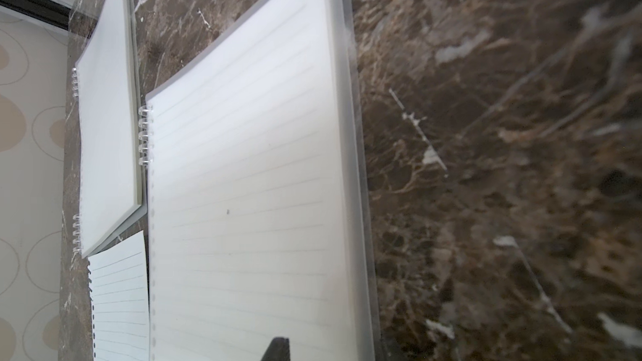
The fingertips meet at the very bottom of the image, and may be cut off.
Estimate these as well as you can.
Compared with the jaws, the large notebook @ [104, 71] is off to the left.
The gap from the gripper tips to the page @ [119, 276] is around 26 cm.
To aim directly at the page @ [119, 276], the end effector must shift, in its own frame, down.
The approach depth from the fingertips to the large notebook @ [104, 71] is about 28 cm.
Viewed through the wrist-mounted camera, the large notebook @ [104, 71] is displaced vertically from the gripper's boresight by 6 cm up.
